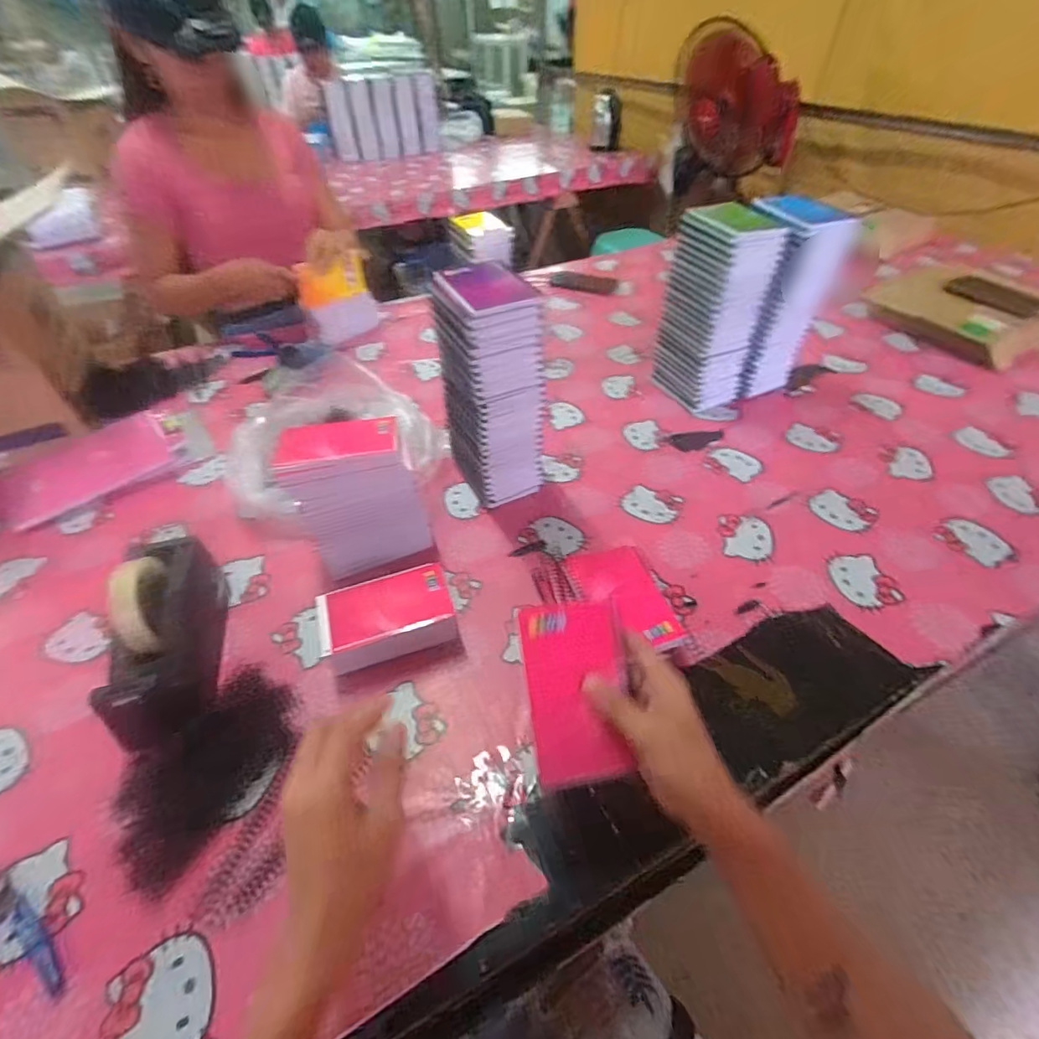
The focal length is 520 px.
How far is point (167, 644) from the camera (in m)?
0.50
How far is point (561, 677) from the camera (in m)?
0.40
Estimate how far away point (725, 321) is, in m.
0.79
